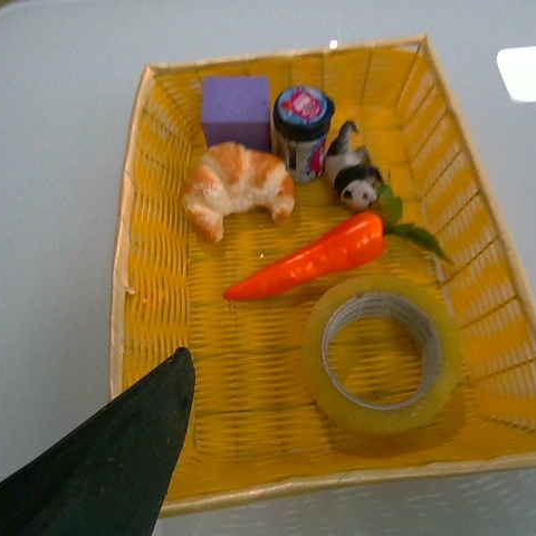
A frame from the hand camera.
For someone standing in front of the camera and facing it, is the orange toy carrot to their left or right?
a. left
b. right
a.
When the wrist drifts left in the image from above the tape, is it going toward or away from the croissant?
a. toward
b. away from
a.
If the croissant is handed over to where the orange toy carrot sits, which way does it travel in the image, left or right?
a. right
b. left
a.
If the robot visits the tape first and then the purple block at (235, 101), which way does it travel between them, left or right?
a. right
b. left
b.
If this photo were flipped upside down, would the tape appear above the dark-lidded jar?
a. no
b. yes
b.
